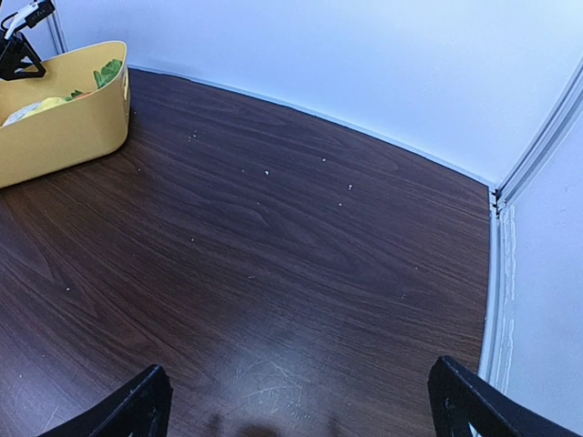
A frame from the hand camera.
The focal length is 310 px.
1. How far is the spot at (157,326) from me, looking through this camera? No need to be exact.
Around 27 centimeters.
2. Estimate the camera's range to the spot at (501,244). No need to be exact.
Around 39 centimeters.
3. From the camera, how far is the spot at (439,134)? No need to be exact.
Around 46 centimeters.
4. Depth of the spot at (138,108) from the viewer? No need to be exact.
Around 48 centimeters.
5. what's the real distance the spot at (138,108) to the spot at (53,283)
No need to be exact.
Around 34 centimeters.
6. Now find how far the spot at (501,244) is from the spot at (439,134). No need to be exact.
Around 20 centimeters.
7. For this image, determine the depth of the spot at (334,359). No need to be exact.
Around 27 centimeters.
